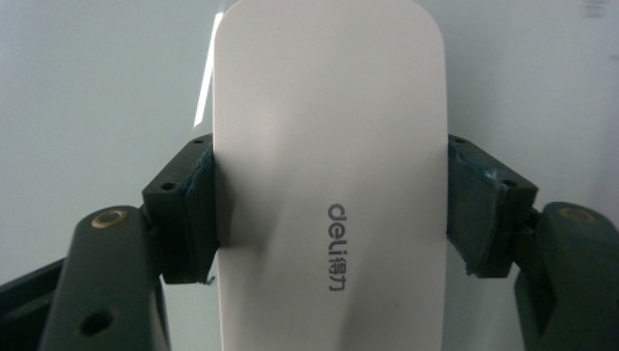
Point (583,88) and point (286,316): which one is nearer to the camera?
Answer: Point (286,316).
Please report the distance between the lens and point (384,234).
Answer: 8.8 cm.
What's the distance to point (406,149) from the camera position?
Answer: 8.6 cm.
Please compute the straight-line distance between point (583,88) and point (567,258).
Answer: 9.4 cm.
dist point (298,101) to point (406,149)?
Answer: 3.2 cm.
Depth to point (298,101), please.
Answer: 8.5 cm.
